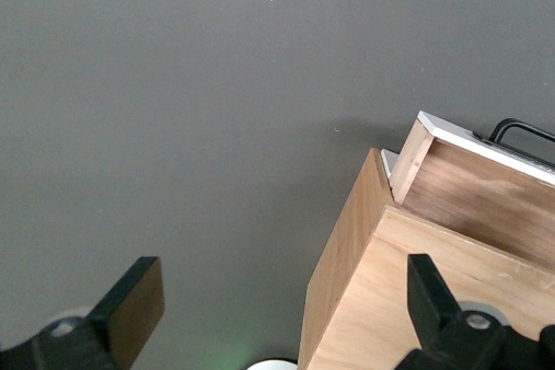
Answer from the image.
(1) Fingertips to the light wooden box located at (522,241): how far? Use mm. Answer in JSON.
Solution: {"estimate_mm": 409}
